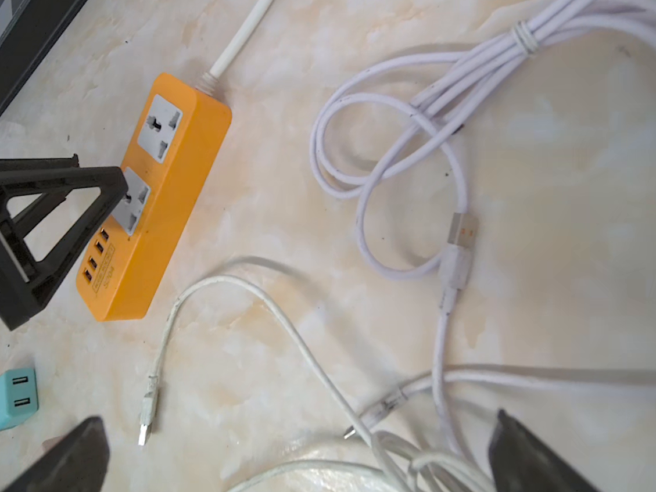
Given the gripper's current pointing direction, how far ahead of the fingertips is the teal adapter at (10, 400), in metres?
About 0.176 m along the axis.

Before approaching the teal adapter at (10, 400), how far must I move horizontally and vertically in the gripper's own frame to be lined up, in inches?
You'd move 10.0 in left and 7.7 in down.

